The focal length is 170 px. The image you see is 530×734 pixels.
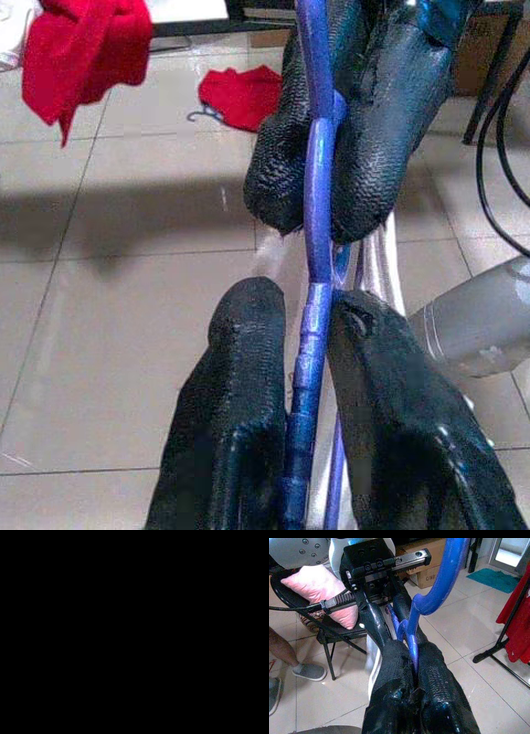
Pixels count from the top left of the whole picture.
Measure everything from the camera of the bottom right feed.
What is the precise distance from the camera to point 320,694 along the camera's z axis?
1.016 metres

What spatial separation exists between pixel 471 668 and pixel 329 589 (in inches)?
36.36

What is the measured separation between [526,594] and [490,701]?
0.580 metres

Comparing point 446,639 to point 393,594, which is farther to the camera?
point 446,639

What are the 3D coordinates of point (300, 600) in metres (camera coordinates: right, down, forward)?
(-0.474, -0.165, 0.789)

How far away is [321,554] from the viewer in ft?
0.621

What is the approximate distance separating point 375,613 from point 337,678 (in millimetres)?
1074

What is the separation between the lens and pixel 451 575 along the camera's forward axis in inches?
2.09

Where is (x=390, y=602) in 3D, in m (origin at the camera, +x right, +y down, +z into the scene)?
(-0.008, -0.031, 0.159)

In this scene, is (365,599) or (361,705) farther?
(361,705)

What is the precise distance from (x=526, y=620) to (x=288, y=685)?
55.90 inches

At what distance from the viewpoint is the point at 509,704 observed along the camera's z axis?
0.868 metres

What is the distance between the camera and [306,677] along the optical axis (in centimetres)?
107.4

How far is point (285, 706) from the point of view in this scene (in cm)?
98.9

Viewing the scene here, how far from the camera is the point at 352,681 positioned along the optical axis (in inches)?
41.64

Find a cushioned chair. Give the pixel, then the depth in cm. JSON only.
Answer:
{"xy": [322, 587], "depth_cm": 79.5}

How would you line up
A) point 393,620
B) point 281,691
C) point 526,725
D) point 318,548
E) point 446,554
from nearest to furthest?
point 446,554
point 393,620
point 318,548
point 526,725
point 281,691

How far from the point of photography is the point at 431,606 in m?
0.061
